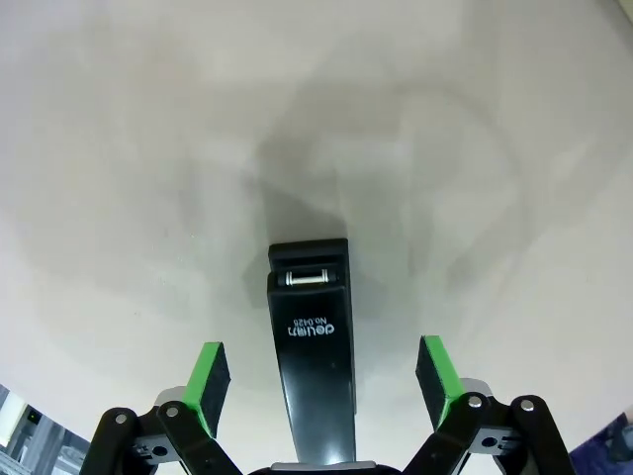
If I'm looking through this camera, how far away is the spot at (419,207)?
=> 14.0 cm
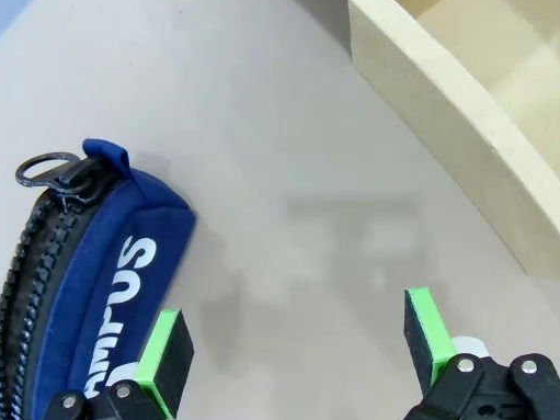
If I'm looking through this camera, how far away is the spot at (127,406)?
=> 9.1 cm
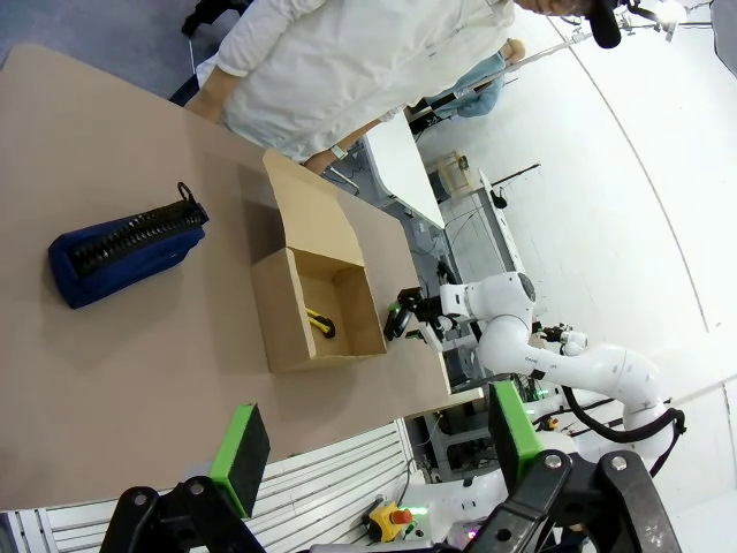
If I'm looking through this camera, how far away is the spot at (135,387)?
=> 42.8 cm
